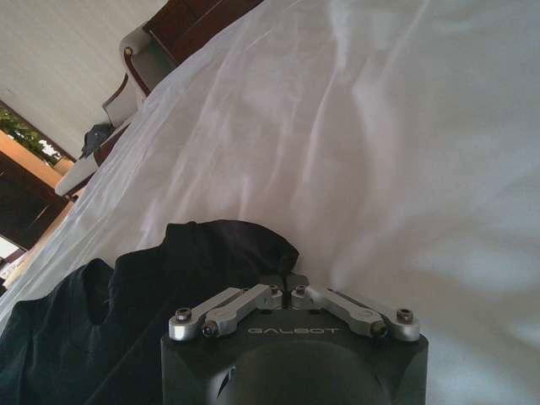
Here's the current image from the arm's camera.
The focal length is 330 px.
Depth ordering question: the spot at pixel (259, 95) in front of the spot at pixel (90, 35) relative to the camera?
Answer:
yes
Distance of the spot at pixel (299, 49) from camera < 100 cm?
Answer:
yes
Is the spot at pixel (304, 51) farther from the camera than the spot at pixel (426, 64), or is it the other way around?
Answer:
the spot at pixel (304, 51)
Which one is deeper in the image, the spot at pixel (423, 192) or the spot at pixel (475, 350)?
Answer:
the spot at pixel (423, 192)
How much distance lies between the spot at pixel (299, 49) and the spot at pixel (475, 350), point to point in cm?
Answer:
44.1 cm
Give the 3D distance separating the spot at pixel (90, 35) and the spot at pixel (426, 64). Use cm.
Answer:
362.6 cm
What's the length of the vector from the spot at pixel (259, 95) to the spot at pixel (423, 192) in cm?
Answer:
31.4 cm
